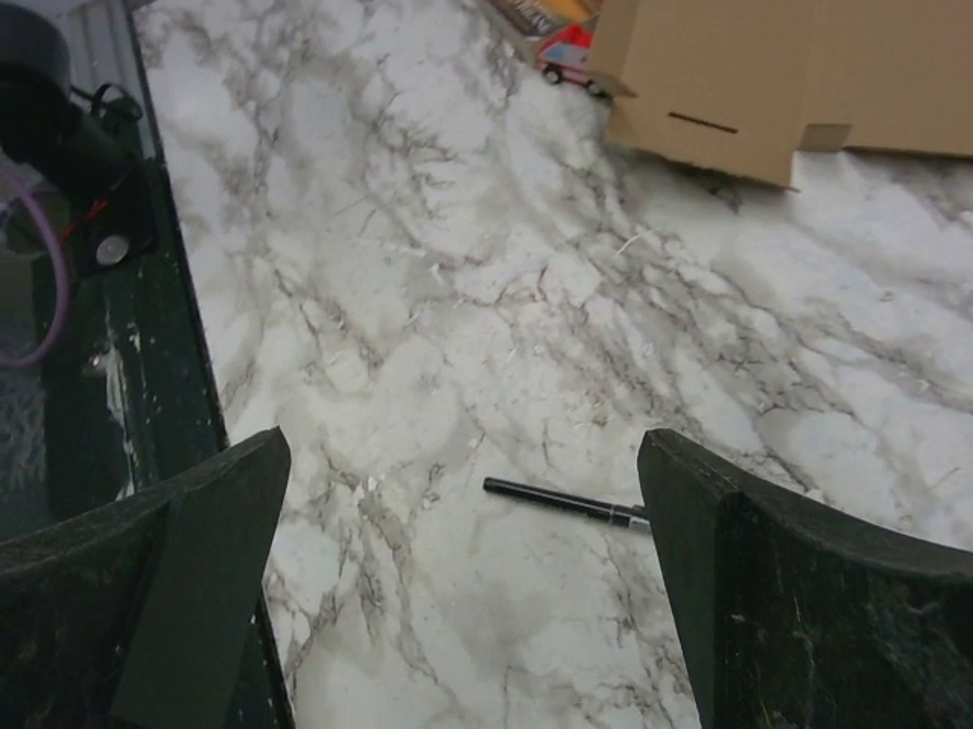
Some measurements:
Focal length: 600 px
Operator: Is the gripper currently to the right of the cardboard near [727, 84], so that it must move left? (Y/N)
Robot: N.
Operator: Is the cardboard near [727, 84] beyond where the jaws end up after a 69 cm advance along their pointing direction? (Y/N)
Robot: N.
